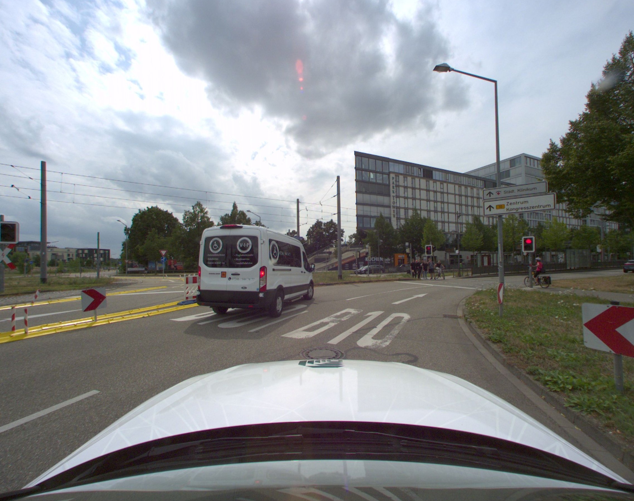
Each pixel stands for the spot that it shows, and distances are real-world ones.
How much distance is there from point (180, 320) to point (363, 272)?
3611 centimetres

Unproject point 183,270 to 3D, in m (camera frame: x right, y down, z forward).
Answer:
(-32.26, 4.73, 65.22)

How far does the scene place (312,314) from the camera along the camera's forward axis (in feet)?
27.0

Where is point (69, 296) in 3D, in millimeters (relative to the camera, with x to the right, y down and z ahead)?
(-11451, 2080, 12440)

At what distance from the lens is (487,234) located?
63.1 meters

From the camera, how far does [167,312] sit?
8266 millimetres

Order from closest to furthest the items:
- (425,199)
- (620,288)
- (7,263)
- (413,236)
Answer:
1. (7,263)
2. (620,288)
3. (413,236)
4. (425,199)

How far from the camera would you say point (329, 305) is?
32.6ft

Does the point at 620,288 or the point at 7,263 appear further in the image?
the point at 620,288

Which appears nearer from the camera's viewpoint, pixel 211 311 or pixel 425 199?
pixel 211 311

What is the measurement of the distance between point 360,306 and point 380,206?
208 ft

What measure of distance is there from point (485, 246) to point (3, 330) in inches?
2931

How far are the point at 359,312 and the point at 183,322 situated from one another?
16.6 feet

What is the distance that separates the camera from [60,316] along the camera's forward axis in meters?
7.89

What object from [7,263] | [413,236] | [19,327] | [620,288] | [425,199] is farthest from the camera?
[425,199]

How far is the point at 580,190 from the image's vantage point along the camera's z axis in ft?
61.5

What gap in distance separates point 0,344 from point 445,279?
25.4 m

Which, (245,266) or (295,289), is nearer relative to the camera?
(245,266)

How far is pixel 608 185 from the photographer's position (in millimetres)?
15863

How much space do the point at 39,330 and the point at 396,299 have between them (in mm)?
11104

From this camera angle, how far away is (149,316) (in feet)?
25.0

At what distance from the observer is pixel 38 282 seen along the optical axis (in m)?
21.5

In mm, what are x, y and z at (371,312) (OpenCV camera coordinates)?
(1748, 1944, 8490)
